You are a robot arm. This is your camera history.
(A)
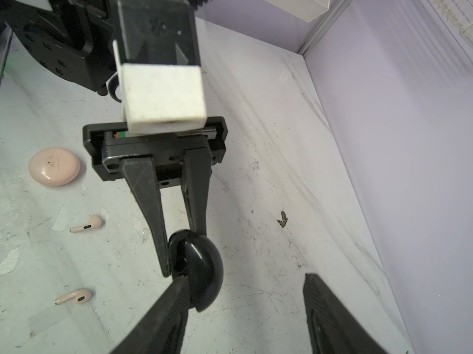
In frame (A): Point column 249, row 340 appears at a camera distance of 307 millimeters.
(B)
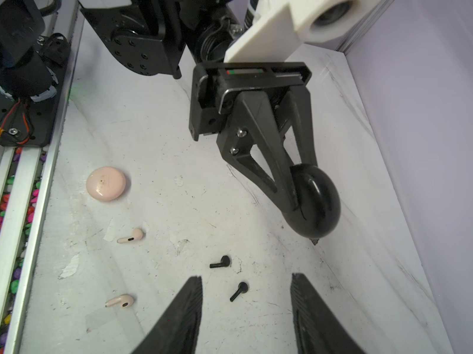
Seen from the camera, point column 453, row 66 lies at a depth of 405 millimeters.
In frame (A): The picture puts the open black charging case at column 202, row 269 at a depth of 128 millimeters.
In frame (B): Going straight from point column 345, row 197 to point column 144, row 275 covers 421 millimeters.
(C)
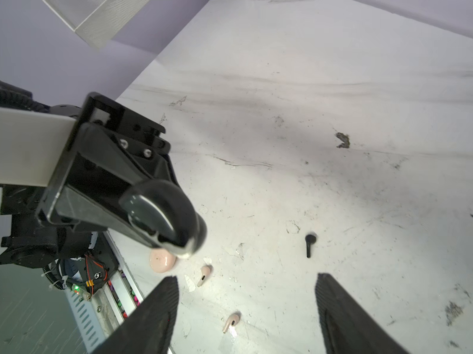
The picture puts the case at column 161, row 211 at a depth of 99 millimeters.
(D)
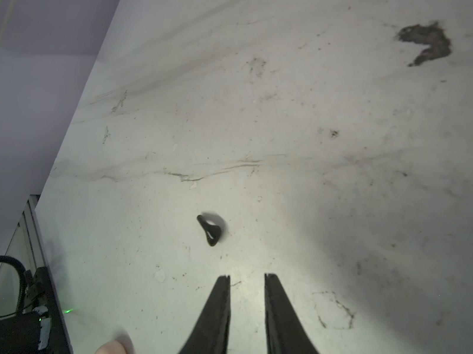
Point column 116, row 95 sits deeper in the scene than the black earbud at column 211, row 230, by 164 millimeters.
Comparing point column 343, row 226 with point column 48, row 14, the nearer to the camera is point column 343, row 226.
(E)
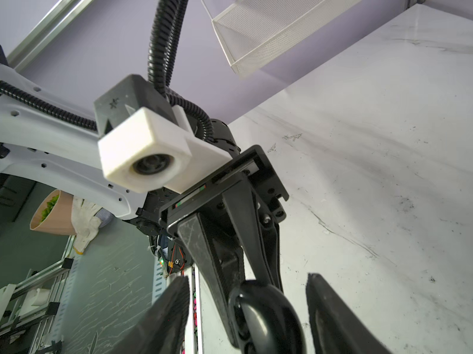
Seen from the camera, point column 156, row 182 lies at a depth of 103 millimeters.
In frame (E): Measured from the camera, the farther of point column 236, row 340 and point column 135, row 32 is point column 135, row 32.
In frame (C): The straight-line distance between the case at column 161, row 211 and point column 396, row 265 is 330 millimeters.
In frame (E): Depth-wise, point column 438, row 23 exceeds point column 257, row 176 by 254 millimeters.
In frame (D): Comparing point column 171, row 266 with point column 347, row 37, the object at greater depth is point column 171, row 266.
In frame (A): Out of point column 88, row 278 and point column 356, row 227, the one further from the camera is point column 356, row 227.
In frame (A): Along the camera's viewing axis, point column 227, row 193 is 381 millimeters out.
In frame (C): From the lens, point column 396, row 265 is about 272 millimeters away.
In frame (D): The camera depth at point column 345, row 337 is 118 millimeters.
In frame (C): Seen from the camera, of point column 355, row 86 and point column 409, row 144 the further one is point column 355, row 86.
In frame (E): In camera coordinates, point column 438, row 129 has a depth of 321 millimeters.
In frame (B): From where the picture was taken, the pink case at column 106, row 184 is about 302 millimeters away.
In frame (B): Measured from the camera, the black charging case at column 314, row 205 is 123 millimeters away.
